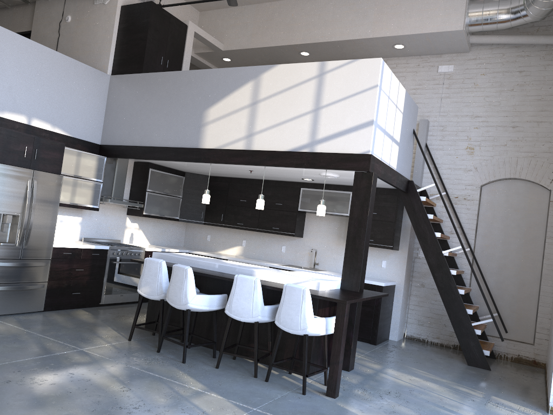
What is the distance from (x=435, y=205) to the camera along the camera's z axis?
7.44 m

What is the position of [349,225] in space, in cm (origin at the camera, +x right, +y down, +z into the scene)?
(82, 12, 536)

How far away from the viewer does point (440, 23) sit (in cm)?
699

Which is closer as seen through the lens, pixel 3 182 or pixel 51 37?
pixel 3 182

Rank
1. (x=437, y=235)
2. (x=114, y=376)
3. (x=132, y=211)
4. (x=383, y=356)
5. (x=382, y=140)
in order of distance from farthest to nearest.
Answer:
(x=132, y=211), (x=437, y=235), (x=383, y=356), (x=382, y=140), (x=114, y=376)

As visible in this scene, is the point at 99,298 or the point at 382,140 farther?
the point at 99,298

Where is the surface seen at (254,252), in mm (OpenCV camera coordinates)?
(-404, 670, 8637)

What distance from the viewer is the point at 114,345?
505cm

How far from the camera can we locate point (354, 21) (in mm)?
7653

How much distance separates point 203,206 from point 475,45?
17.4ft

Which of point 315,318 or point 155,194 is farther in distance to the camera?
point 155,194

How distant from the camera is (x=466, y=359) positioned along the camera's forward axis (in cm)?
628

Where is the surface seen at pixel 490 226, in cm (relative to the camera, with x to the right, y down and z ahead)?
(324, 18, 724)

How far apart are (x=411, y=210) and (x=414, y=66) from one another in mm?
2697

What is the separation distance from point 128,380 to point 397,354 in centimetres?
373

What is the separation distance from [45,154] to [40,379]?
3166mm

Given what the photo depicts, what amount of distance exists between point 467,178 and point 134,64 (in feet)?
17.8

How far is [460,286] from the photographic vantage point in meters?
7.20

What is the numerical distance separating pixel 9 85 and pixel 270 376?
16.0 feet

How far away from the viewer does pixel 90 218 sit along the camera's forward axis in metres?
7.44

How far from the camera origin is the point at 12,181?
220 inches

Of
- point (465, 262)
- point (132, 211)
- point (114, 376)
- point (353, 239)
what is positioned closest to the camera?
point (114, 376)

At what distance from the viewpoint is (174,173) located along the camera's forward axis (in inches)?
334
